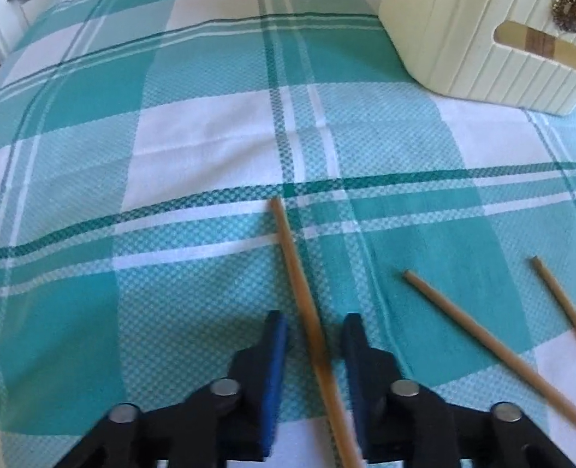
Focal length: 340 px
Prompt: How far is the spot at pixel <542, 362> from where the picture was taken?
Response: 11.4 cm

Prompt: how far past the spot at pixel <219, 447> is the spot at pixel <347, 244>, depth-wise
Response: 7.9 cm

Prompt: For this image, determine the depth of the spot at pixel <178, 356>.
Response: 11.8 cm

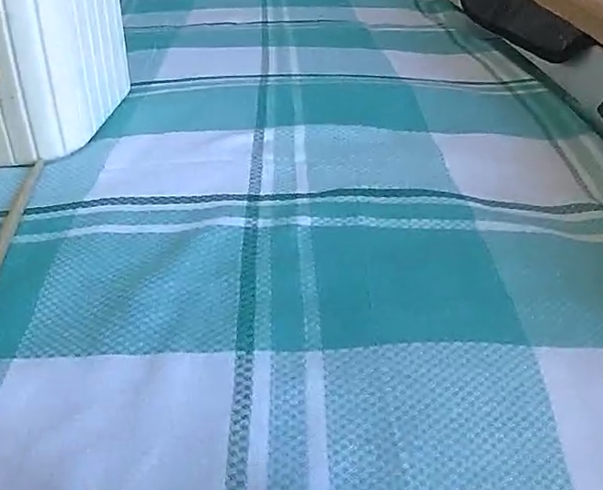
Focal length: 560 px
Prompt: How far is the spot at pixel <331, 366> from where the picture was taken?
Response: 17.2 cm

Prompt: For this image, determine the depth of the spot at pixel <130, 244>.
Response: 22.3 cm

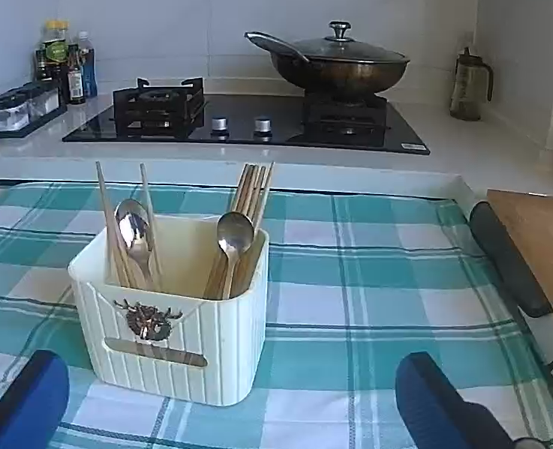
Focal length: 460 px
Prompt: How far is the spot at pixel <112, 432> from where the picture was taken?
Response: 35.7 cm

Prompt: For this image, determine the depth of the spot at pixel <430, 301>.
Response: 54.6 cm

